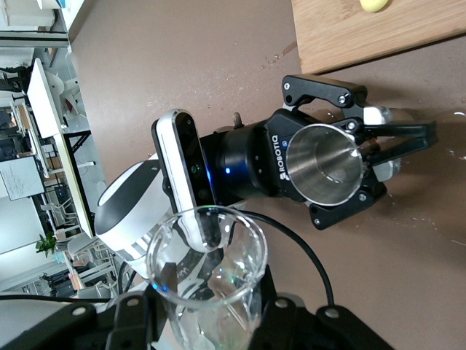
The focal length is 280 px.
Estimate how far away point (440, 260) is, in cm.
24.4
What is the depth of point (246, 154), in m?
0.235
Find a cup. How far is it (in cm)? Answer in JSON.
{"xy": [207, 251], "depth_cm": 16.8}
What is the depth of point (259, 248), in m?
0.149
